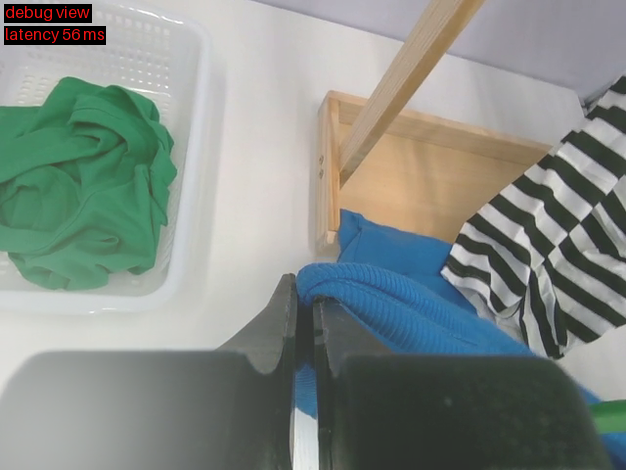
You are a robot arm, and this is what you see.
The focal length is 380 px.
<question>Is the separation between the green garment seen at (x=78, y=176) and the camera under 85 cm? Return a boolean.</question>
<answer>True</answer>
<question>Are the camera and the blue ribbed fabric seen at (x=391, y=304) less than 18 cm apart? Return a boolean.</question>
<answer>True</answer>
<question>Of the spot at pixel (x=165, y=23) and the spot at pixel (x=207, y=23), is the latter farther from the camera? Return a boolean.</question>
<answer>True</answer>
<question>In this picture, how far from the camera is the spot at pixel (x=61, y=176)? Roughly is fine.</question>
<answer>Approximately 39 cm.</answer>
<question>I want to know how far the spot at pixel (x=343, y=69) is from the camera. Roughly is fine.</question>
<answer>Approximately 64 cm.</answer>
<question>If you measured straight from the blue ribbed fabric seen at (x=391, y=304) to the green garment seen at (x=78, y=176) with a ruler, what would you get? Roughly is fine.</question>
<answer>Approximately 39 cm.</answer>
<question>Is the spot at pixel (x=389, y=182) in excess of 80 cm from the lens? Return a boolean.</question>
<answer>False</answer>
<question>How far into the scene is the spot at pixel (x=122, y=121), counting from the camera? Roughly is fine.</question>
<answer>Approximately 42 cm.</answer>
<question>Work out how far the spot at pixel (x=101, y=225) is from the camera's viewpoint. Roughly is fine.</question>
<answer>Approximately 37 cm.</answer>
